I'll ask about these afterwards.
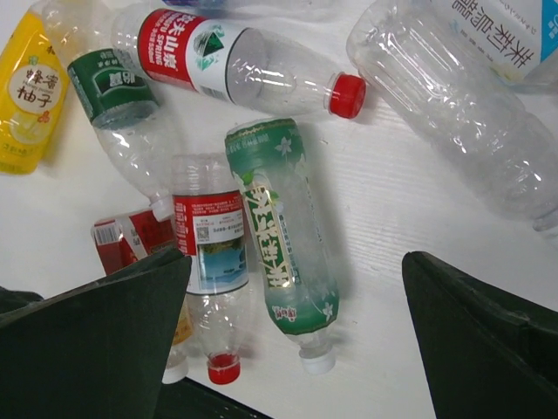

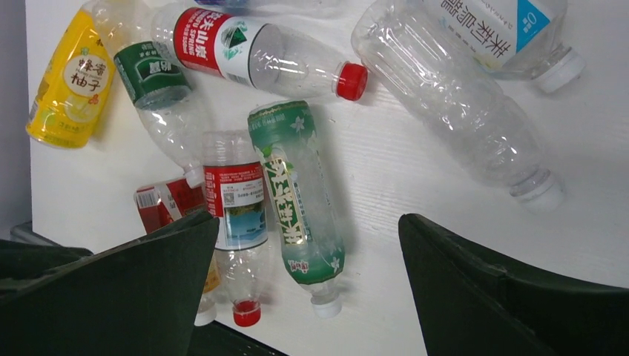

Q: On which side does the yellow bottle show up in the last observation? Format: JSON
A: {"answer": "left"}
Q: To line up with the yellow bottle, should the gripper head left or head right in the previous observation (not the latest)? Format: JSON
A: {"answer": "left"}
